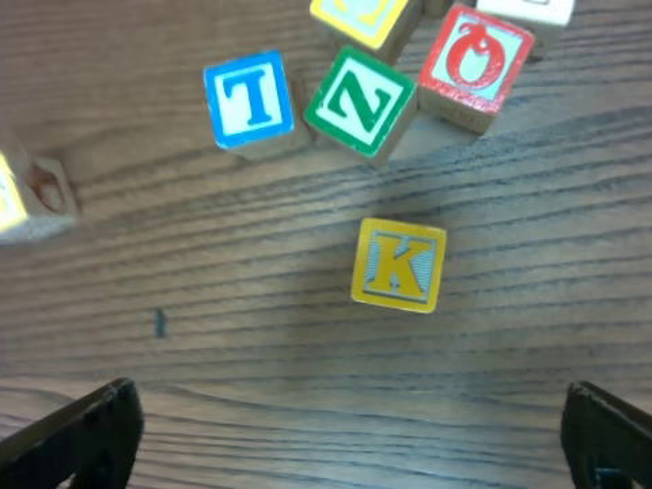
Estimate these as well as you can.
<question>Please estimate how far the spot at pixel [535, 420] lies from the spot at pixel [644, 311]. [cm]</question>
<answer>6.0</answer>
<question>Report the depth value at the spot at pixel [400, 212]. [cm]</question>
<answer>18.0</answer>
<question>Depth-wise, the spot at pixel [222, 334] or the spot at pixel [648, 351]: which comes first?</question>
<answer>spot at pixel [648, 351]</answer>
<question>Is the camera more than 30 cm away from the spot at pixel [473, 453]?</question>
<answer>nope</answer>
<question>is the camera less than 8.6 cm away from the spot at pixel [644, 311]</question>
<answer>nope</answer>
